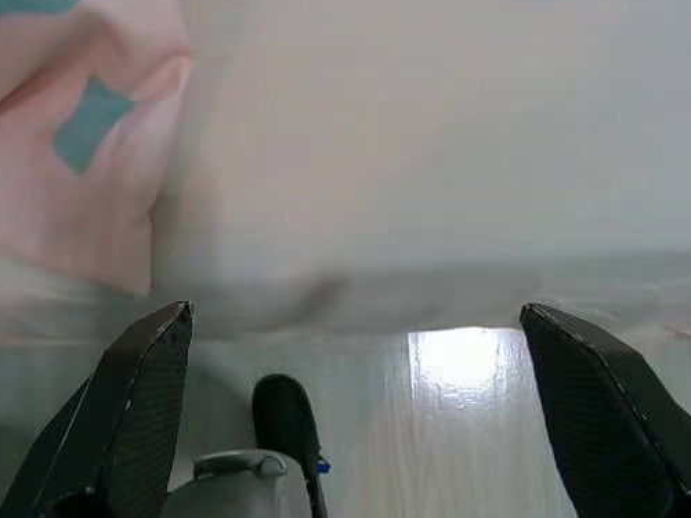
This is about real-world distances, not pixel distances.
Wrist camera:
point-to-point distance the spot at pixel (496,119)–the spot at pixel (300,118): 9.1cm
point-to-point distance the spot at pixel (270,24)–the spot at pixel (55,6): 11.1cm
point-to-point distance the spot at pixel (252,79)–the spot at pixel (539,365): 20.6cm
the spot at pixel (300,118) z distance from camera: 26.4cm
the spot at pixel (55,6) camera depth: 17.9cm
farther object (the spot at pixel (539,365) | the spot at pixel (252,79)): the spot at pixel (252,79)
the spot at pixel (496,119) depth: 26.3cm
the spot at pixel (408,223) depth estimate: 26.5cm
